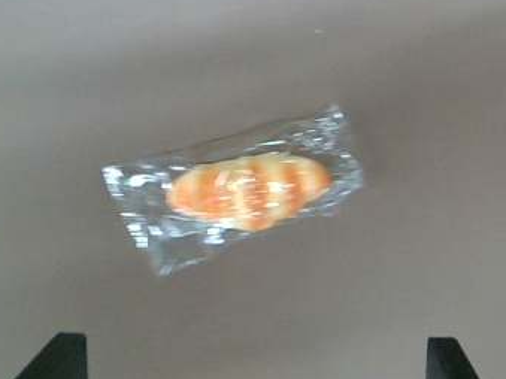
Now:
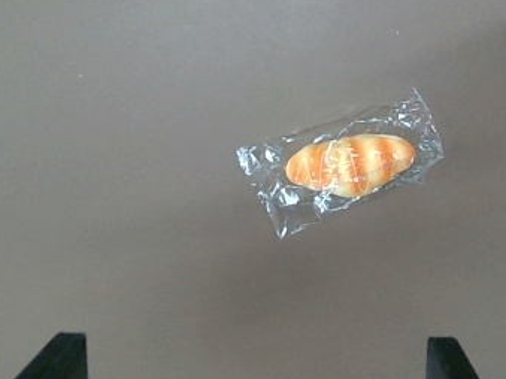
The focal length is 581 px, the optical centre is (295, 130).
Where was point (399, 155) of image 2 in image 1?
[309, 186]
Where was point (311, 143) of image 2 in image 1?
[201, 165]
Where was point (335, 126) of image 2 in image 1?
[232, 142]
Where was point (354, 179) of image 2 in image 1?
[254, 214]
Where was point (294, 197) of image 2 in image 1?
[179, 230]
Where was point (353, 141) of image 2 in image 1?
[254, 166]
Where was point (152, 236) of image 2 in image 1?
out of view
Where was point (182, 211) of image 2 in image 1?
[33, 240]
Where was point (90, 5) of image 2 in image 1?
out of view
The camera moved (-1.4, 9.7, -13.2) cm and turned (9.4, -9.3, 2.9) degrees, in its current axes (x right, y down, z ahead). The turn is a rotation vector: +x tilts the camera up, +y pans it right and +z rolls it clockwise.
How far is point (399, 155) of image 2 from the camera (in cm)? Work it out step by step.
In image 1: (309, 186)
Lens distortion: small
Corrected for the turn = (309, 186) rotated by (-9.4, 9.3, -2.9) degrees = (412, 283)
Parallax in y = 283 - 155 = 128 px
Pixels from centre = 283 - 130 = 153 px
Depth = (focal length × move down - pixels from centre × move ahead) / parallax = (581 × 9.7 - 153 × (-13.2)) / 128 = (5635.7 - (-2019.6)) / 128 = 7655.3 / 128 = 59.8 cm
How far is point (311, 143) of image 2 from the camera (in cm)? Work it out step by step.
In image 1: (201, 165)
Lens distortion: small
Corrected for the turn = (201, 165) rotated by (-9.4, 9.3, -2.9) degrees = (300, 264)
Parallax in y = 264 - 143 = 121 px
Pixels from centre = 264 - 130 = 134 px
Depth = (focal length × move down - pixels from centre × move ahead) / parallax = (581 × 9.7 - 134 × (-13.2)) / 121 = (5635.7 - (-1768.8)) / 121 = 7404.5 / 121 = 61.2 cm
